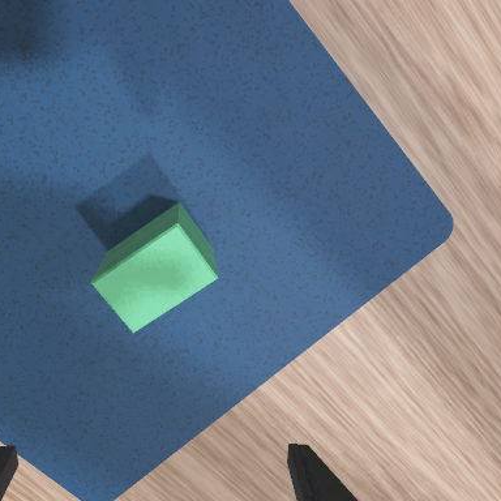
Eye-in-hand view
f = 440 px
> Does the block lie closer than 6 cm to the tips of the claw? Reply YES or NO.
NO
> From the TCP, which is closer: point (397, 174) or point (84, 141)? Use a full sentence.
Of the two candidates, point (397, 174) and point (84, 141), the one nearest the TCP is point (84, 141).
> Compute the left/right, up/down and forward/back components of the move to point (458, 0), in the hand frame. Use a full sentence.
In the end effector's own frame, reaching point (458, 0) takes a move of 12.4 cm right, 12.0 cm up and 13.0 cm forward.
